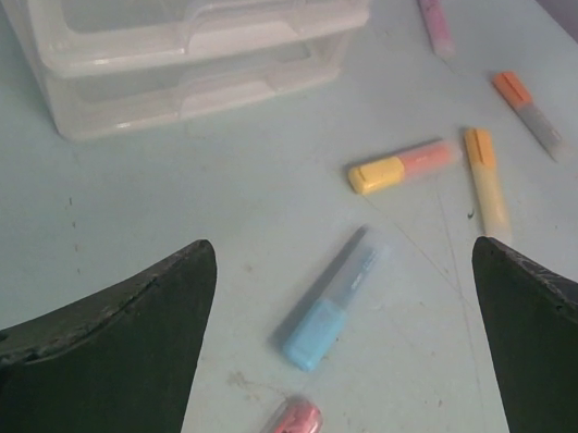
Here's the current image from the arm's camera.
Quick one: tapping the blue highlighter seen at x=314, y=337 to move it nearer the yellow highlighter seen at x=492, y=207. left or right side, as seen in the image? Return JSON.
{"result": "left"}
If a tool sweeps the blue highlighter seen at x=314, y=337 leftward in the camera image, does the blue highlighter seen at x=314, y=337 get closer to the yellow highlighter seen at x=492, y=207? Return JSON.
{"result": "no"}
